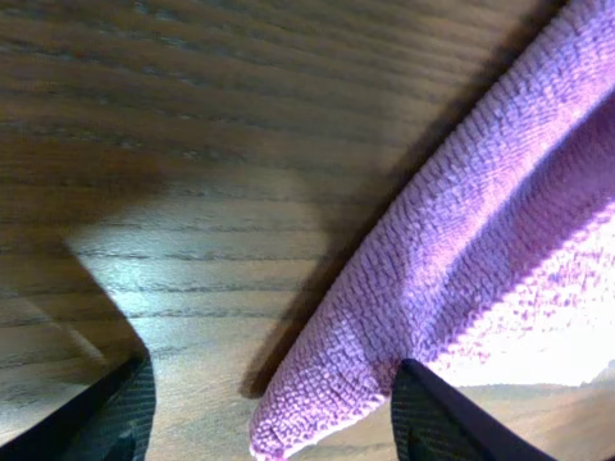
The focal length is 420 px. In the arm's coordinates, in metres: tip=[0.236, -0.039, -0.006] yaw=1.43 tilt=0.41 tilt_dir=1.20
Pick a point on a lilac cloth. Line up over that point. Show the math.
Lilac cloth: pixel (501, 282)
Where the gripper would land: (242, 337)
Offset right in the image ≈ 0.067 m
Offset up in the image ≈ 0.010 m
Image right, in the arm's axes = (cos(yaw), sin(yaw)) = (cos(1.43), sin(1.43)) = (0.140, 0.990)
Image up, in the arm's axes = (-sin(yaw), cos(yaw)) = (-0.990, 0.140)
Move = offset right × image right + offset up × image up = 0.067 × (0.140, 0.990) + 0.010 × (-0.990, 0.140) = (-0.001, 0.068) m
Goal = tip + move = (0.236, -0.039) + (-0.001, 0.068) = (0.235, 0.029) m
Distance to move = √((-0.001)² + 0.068²) = 0.068 m
Lined up to begin with (within 0.02 m)? 0.068 ≥ 0.02, so no
